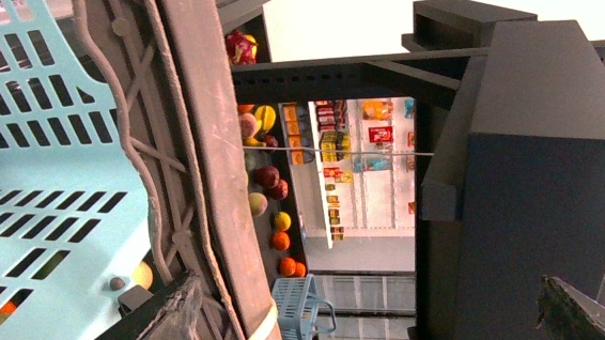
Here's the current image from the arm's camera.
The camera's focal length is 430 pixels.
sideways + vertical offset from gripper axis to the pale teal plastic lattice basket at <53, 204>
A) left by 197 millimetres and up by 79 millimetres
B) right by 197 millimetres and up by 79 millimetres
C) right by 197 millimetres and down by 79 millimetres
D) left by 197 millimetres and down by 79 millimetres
D
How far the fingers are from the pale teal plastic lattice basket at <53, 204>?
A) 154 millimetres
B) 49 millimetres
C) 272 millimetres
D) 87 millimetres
C
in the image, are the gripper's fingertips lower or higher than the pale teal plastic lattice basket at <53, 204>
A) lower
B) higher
A
